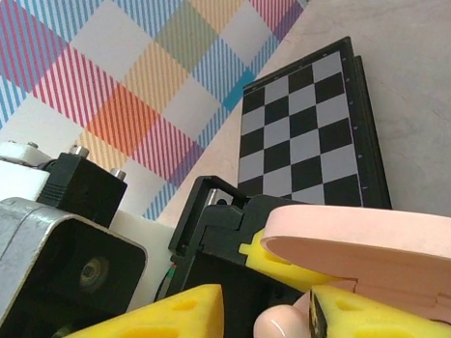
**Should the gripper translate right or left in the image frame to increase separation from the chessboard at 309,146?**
left

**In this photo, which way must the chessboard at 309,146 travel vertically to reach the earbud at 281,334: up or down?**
down

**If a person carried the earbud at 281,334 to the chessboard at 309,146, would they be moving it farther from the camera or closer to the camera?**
farther

